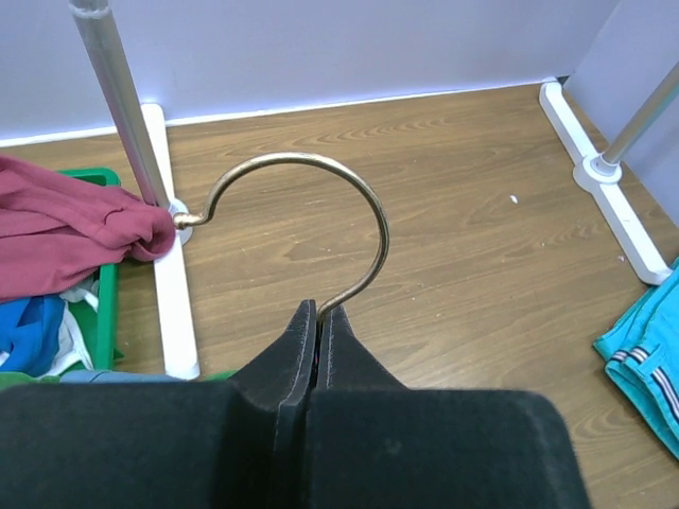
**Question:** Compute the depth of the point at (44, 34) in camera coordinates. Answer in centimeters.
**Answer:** Around 44.2 cm

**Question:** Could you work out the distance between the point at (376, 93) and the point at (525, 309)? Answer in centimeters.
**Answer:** Around 38.9 cm

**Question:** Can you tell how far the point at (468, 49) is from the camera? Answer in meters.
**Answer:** Around 0.627 m

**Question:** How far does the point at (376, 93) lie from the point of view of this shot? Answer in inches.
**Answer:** Around 25.4 in

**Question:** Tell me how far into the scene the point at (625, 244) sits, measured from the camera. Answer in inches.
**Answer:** Around 21.7 in

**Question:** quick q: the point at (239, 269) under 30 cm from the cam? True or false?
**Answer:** False

